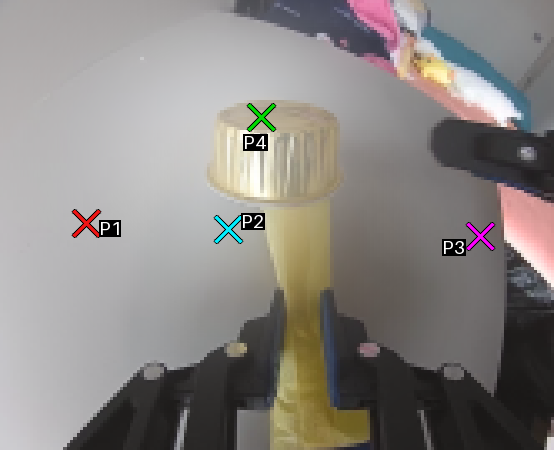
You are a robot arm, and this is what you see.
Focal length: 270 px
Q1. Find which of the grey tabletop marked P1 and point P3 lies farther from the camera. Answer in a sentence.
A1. Comparing point P3 and the grey tabletop marked P1, the more distant object is point P3.

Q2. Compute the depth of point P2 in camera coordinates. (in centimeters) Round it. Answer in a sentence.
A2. In this image, the depth of point P2 is roughly 15 cm.

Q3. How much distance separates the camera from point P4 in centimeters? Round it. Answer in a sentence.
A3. In this image, the depth of point P4 is roughly 13 cm.

